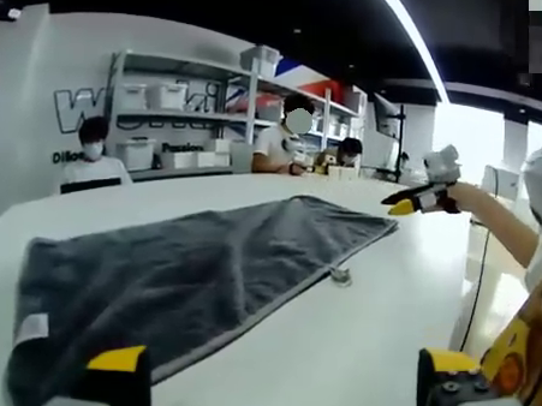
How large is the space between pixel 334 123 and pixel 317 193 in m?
4.135

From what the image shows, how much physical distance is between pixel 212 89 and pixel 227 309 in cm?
330.9

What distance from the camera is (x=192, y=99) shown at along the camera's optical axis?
286.2 centimetres

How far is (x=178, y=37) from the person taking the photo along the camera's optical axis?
250.2 centimetres

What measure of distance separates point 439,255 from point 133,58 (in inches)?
106.64

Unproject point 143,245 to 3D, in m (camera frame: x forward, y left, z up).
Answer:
(0.318, 0.179, -0.054)

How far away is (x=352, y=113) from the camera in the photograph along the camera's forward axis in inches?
184.19

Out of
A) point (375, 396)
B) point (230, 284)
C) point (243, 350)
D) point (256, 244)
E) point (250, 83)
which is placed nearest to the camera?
point (375, 396)

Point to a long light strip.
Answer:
[398, 13]

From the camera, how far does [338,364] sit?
0.150m

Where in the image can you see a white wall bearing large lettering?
(79, 108)

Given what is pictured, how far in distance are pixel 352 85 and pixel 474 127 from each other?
115.72 inches

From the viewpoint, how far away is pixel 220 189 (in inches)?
36.06

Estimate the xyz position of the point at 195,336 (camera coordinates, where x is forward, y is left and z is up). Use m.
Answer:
(0.167, 0.060, -0.099)

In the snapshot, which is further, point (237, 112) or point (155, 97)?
point (237, 112)

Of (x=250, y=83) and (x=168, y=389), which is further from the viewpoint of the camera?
(x=250, y=83)

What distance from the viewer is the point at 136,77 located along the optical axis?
224.2cm

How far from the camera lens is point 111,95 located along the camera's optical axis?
1.986 meters

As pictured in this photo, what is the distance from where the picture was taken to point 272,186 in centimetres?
103.5
